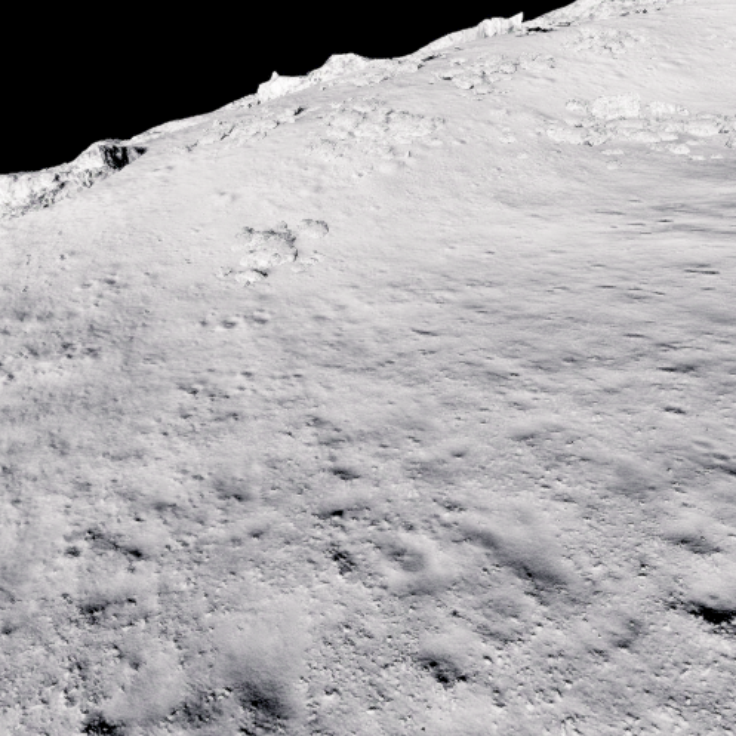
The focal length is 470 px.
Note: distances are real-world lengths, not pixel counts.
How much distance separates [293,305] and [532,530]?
38.8 ft

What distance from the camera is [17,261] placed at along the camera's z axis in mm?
24172

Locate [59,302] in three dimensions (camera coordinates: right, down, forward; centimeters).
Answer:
(-1295, -275, 1966)

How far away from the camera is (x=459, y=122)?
27.6 m

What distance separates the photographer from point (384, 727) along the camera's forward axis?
5644 millimetres

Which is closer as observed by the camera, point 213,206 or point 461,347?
point 461,347

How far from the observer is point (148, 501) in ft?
32.3

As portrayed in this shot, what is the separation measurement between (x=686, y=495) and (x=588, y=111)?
27.1 meters

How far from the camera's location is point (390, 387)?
12.0m

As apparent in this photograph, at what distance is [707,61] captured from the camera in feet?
107

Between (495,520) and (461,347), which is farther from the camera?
(461,347)

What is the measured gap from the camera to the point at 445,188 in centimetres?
2283

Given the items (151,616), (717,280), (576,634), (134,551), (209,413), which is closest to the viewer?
(576,634)

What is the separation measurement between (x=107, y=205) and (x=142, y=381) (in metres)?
20.1

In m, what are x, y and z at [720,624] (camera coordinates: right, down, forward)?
(4.45, 3.23, 6.08)

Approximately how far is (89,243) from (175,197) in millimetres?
5495

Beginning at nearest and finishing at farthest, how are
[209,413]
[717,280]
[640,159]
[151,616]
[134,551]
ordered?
[151,616], [134,551], [209,413], [717,280], [640,159]

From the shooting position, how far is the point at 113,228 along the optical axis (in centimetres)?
2559

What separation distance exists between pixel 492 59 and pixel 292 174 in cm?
1892

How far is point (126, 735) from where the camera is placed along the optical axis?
6.01 meters

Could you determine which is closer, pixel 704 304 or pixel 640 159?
pixel 704 304

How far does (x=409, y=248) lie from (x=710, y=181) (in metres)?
13.2

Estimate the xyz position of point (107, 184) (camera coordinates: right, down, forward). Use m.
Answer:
(-17.72, -12.47, 31.78)
